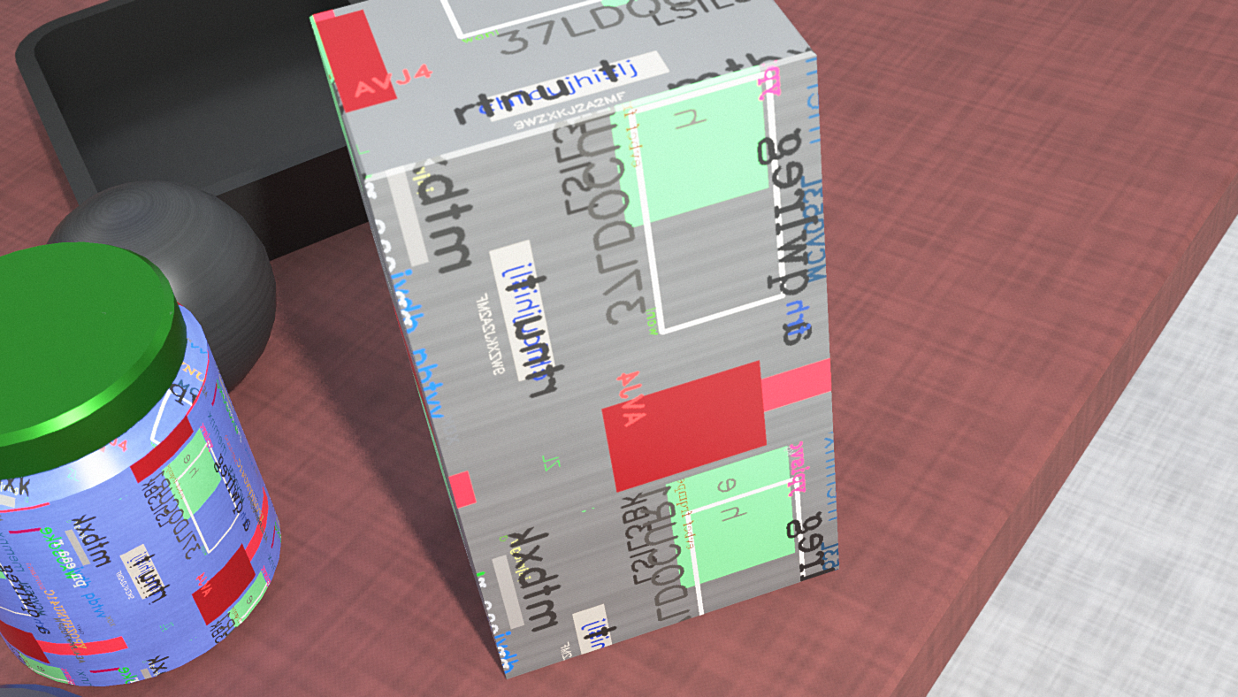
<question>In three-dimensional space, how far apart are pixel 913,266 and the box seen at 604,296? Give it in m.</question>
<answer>0.206 metres</answer>
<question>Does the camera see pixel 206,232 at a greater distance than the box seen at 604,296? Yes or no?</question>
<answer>Yes</answer>
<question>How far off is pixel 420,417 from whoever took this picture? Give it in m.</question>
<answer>0.510 metres</answer>
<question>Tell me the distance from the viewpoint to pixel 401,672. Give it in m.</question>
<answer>0.438 metres</answer>
